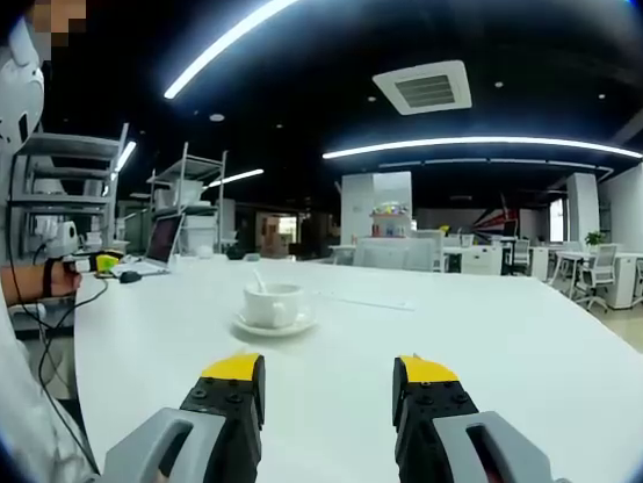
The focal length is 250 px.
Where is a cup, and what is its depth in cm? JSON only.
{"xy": [274, 308], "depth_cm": 35.8}
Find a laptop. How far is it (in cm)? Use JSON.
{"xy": [166, 229], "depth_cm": 97.1}
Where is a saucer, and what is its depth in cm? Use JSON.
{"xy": [293, 329], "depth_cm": 36.9}
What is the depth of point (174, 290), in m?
0.610
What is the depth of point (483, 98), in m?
2.211
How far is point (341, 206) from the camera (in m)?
5.410
